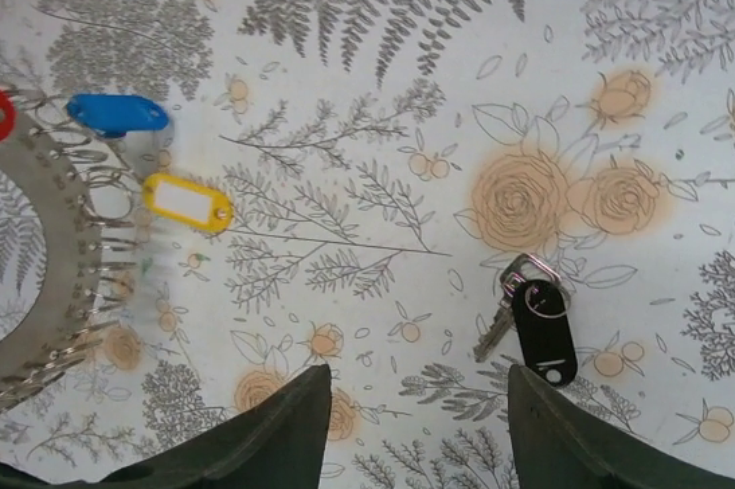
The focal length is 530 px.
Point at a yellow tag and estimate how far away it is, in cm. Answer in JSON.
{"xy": [202, 207], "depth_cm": 27.5}
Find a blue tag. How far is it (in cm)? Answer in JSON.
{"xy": [113, 116], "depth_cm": 24.5}
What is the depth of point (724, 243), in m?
0.198
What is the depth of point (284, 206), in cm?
26.4
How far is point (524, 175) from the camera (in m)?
0.221
